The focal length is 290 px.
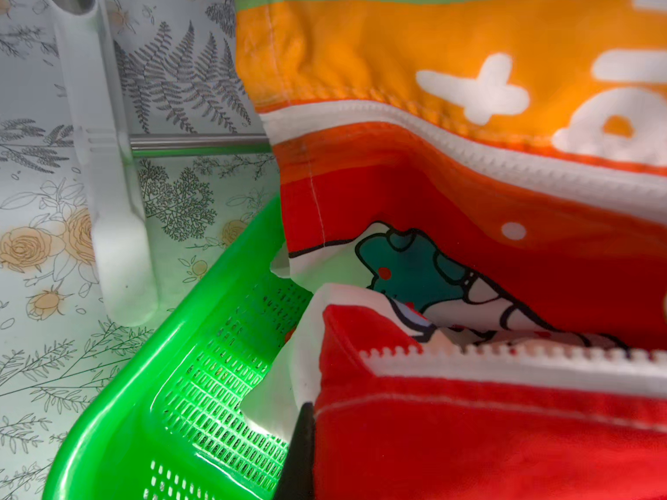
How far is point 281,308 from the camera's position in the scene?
0.934 feet

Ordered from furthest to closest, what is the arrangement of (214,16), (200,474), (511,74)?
(214,16)
(200,474)
(511,74)

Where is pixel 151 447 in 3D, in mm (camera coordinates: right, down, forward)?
(-141, 142, 218)

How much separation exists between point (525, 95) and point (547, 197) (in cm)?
3.0

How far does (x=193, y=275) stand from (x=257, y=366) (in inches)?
3.88

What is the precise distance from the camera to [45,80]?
201mm

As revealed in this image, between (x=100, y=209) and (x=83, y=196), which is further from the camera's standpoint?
(x=83, y=196)

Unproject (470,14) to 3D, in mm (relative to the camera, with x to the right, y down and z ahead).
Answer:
(34, -55, 75)

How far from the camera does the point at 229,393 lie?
0.844 ft

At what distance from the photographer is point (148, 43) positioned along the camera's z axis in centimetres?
23.8

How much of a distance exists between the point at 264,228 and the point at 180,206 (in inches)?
4.37

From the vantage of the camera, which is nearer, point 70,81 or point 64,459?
point 64,459

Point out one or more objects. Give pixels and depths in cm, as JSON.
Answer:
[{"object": "basket", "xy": [110, 440], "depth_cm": 14.7}]

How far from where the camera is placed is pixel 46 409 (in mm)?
194

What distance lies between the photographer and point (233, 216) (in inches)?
10.58

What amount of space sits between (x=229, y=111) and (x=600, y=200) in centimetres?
27.7

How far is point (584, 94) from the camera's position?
7.2 centimetres

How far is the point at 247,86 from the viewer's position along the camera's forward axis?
121 millimetres
